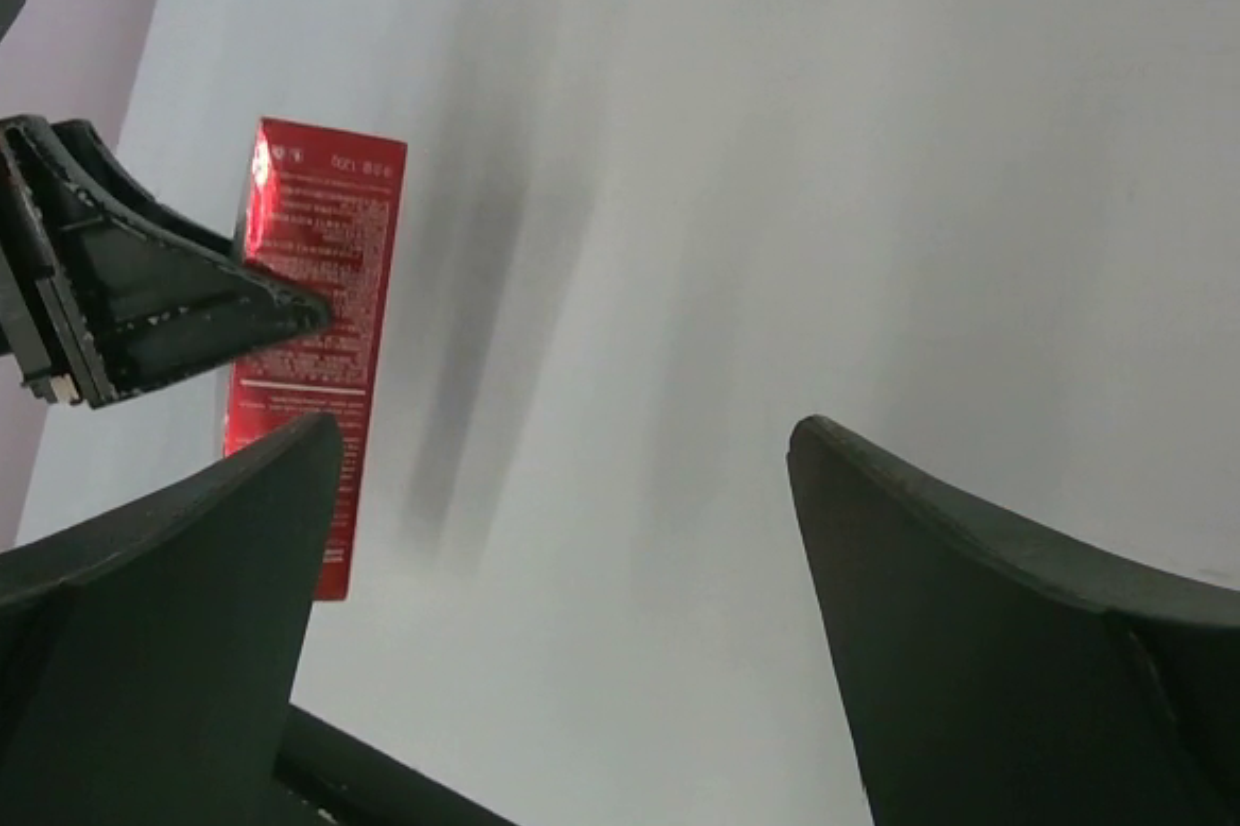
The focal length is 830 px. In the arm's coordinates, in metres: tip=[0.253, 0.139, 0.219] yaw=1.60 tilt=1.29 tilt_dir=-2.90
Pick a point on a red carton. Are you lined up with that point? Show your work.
Red carton: pixel (321, 198)
Where the gripper would land if lowered vertically: (898, 527)
Error right in the picture ≈ -0.167 m
Error up in the picture ≈ 0.129 m
Picture right, in the arm's axes = (cos(yaw), sin(yaw)) = (cos(1.60), sin(1.60)) = (-0.029, 1.000)
Picture up, in the arm's axes = (-sin(yaw), cos(yaw)) = (-1.000, -0.029)
Move = error right × picture right + error up × picture up = -0.167 × (-0.029, 1.000) + 0.129 × (-1.000, -0.029) = (-0.124, -0.171) m
Goal = tip + move = (0.253, 0.139) + (-0.124, -0.171) = (0.129, -0.032) m
Distance to move = √((-0.124)² + (-0.171)²) = 0.211 m
Lined up (within 0.02 m)? 0.211 ≥ 0.02, so no
